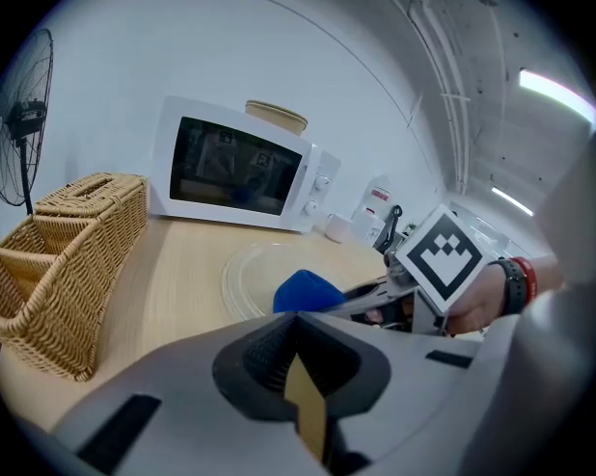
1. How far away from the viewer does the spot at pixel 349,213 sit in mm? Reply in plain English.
The spot at pixel 349,213 is at a depth of 1658 mm.
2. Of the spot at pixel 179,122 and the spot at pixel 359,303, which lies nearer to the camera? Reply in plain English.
Of the spot at pixel 179,122 and the spot at pixel 359,303, the camera is closer to the spot at pixel 359,303.
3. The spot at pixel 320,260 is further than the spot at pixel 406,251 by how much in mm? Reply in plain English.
Relative to the spot at pixel 406,251, the spot at pixel 320,260 is further back by 274 mm.
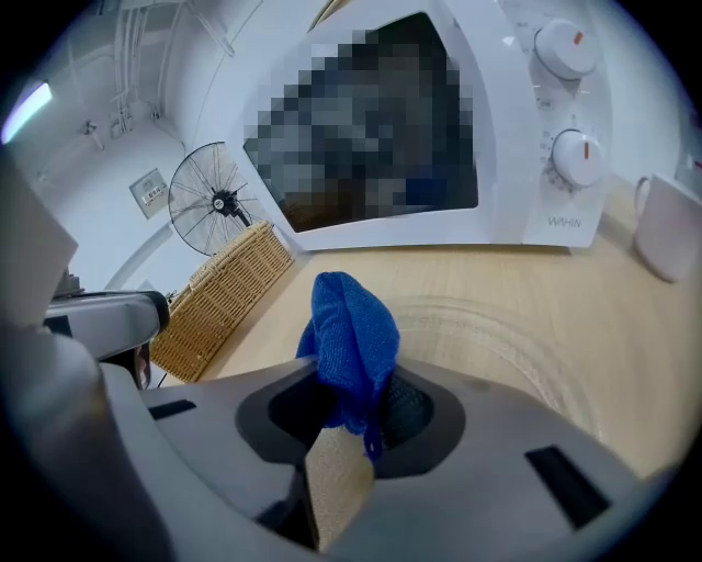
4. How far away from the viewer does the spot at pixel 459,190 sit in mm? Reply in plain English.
The spot at pixel 459,190 is at a depth of 122 mm.
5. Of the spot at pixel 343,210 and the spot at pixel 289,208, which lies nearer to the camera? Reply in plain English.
Of the spot at pixel 343,210 and the spot at pixel 289,208, the camera is closer to the spot at pixel 343,210.
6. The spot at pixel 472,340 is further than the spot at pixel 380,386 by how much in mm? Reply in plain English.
Relative to the spot at pixel 380,386, the spot at pixel 472,340 is further back by 27 mm.
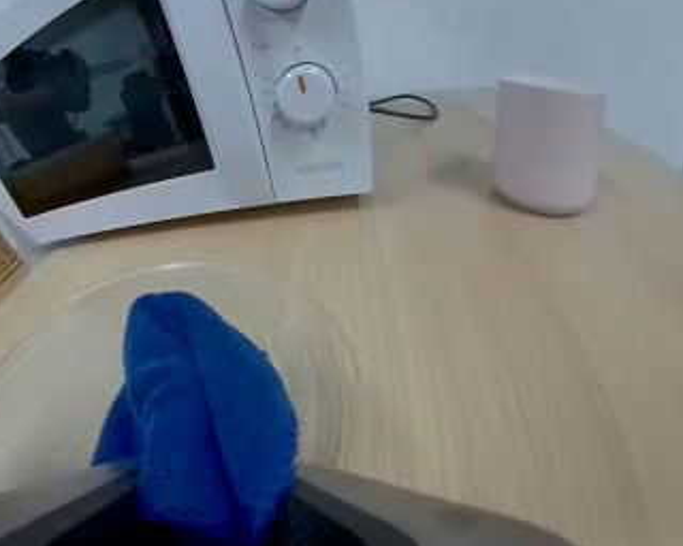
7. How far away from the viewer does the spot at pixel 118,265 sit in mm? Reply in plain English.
The spot at pixel 118,265 is at a depth of 249 mm.
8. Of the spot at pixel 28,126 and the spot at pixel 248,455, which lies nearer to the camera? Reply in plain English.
Of the spot at pixel 28,126 and the spot at pixel 248,455, the camera is closer to the spot at pixel 248,455.
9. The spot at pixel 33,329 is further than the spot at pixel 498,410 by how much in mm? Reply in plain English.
Relative to the spot at pixel 498,410, the spot at pixel 33,329 is further back by 42 mm.
